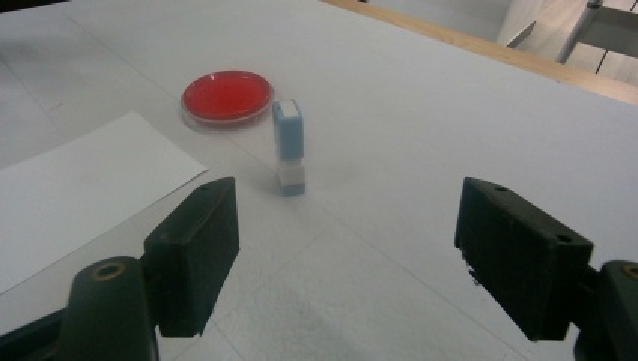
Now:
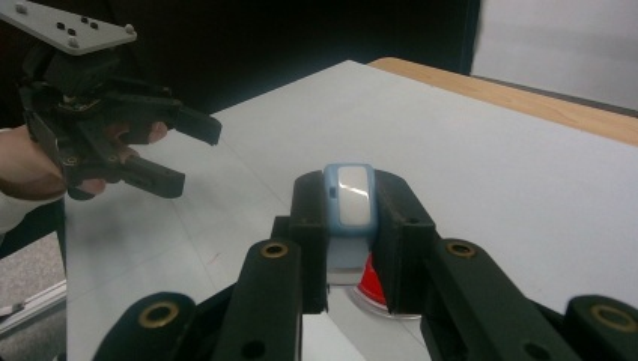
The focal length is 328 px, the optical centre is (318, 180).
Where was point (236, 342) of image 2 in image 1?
on the gripper
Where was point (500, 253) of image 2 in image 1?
[312, 94]
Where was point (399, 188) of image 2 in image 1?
on the gripper
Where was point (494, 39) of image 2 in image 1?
out of view
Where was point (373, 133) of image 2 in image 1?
[232, 22]
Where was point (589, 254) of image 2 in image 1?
[372, 93]
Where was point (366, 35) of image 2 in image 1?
out of view
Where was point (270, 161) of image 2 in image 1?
[126, 40]
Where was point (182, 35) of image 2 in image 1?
out of view
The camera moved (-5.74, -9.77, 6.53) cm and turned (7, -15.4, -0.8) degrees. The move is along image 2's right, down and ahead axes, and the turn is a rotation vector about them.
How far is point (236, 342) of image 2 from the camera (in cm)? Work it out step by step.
Match in image 1: it moves with the camera, so can't triangulate
Estimated depth ≈ 4.7 cm
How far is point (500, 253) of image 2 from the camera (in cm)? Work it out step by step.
Match in image 1: (312, 94)
Lens distortion: small
Without the rotation = (312, 94) rotated by (-7, 15.4, 0.8) degrees = (402, 134)
Parallax in y = 134 - 253 = -119 px
Pixels from centre = 134 - 180 = -46 px
Depth = (focal length · move down - pixels from centre · move ahead) / parallax = (328 · (-9.77) - (-46) · 6.53) / (-119) = (-3204.56 - (-300.38)) / (-119) = -2904.18 / (-119) = 24.4 cm
